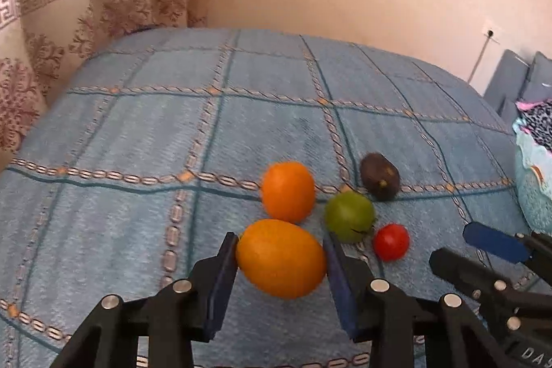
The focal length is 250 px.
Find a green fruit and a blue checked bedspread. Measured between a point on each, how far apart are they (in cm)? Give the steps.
Green fruit: pixel (350, 216), depth ≈ 15.4 cm
Blue checked bedspread: pixel (162, 134), depth ≈ 20.6 cm
Gap in the image plane ≈ 16.4 cm
Depth gap = 20.6 - 15.4 = 5.2 cm
Distance = √(gap in the image plane² + depth gap²) = √(16.4² + 5.2²) = 17.2 cm
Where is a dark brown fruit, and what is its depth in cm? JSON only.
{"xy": [380, 176], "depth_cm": 18.6}
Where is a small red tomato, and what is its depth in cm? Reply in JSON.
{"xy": [391, 242], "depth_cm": 15.2}
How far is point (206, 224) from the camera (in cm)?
15.7
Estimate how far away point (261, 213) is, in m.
0.172
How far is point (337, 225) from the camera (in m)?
0.157
